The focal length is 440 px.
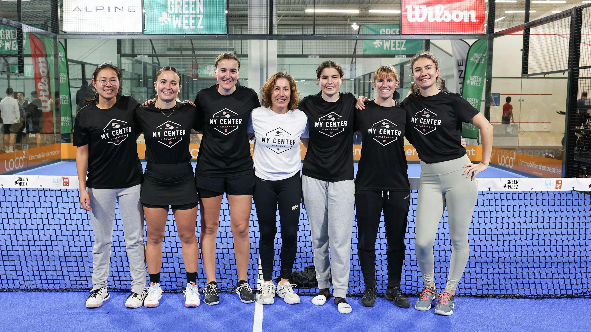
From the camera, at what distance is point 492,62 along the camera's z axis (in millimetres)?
11016

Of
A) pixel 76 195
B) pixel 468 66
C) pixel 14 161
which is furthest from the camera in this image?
pixel 468 66

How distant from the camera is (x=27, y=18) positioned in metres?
10.6

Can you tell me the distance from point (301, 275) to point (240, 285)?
0.62 metres

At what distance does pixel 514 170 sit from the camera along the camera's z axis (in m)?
10.6

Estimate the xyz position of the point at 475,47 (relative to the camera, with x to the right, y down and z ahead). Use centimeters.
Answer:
(454, -299, 1101)

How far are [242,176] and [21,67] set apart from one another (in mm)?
8625

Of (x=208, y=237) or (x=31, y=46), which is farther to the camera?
(x=31, y=46)

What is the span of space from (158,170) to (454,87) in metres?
10.3

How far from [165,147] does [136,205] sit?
20.1 inches

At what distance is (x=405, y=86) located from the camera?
1210 centimetres

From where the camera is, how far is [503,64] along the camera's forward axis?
36.2ft

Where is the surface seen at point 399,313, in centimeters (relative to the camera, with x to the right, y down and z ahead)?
(78, 110, 326)

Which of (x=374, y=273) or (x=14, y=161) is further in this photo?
(x=14, y=161)

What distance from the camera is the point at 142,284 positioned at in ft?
11.1

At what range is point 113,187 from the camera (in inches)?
126

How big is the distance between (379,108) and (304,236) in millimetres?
2264

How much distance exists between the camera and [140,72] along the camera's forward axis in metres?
11.8

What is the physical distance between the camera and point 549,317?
10.5 ft

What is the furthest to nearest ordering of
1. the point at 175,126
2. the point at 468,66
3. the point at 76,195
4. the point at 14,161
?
the point at 468,66, the point at 14,161, the point at 76,195, the point at 175,126

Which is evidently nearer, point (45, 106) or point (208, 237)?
point (208, 237)

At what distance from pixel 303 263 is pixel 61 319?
2.13 m

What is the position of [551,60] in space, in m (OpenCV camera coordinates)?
(5.29, -2.19, 9.01)
